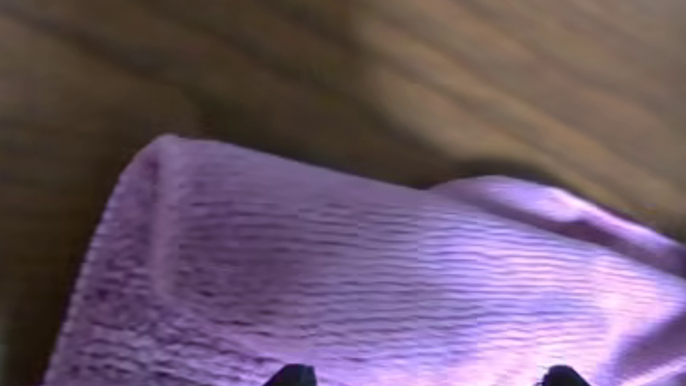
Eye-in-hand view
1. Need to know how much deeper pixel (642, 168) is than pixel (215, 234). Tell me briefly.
Behind pixel (215, 234), at a greater camera distance, sits pixel (642, 168), by 11.5 cm.
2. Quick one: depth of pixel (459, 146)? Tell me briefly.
The camera sees pixel (459, 146) at a depth of 18.7 cm.
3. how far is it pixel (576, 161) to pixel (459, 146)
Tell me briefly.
The real-world distance between pixel (576, 161) and pixel (459, 146) is approximately 6.3 cm.
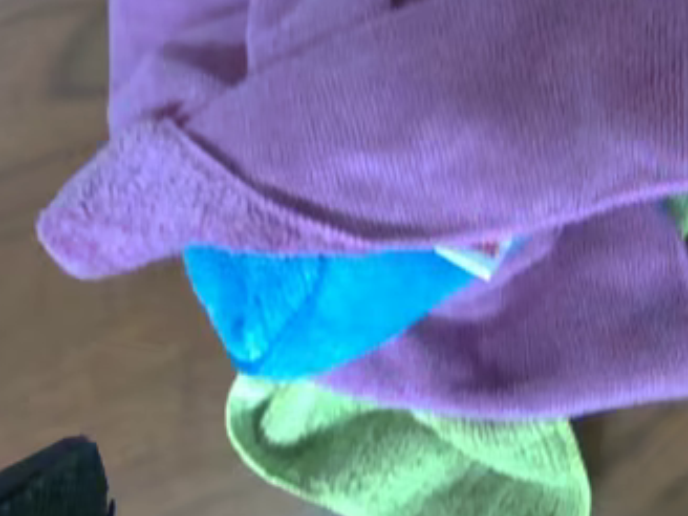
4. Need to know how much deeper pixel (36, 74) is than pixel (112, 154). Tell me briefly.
Behind pixel (112, 154), at a greater camera distance, sits pixel (36, 74), by 10.2 cm.
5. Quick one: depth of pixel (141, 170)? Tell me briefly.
The camera sees pixel (141, 170) at a depth of 23.2 cm.
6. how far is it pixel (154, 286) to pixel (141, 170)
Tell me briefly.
The real-world distance between pixel (154, 286) and pixel (141, 170) is approximately 9.2 cm.
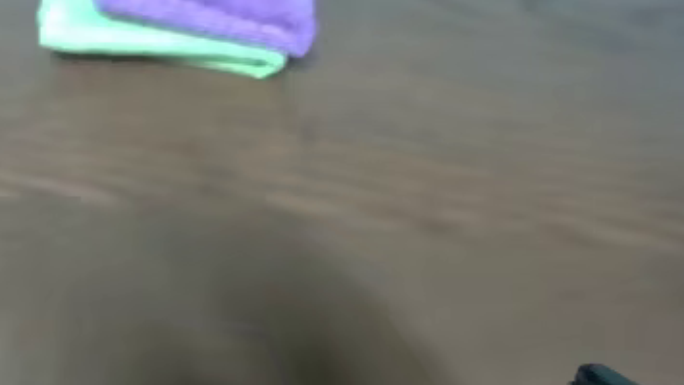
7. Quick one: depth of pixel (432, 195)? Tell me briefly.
The camera sees pixel (432, 195) at a depth of 38.5 cm.
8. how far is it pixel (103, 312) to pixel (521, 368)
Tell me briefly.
The real-world distance between pixel (103, 312) and pixel (521, 368) is approximately 20.9 cm.
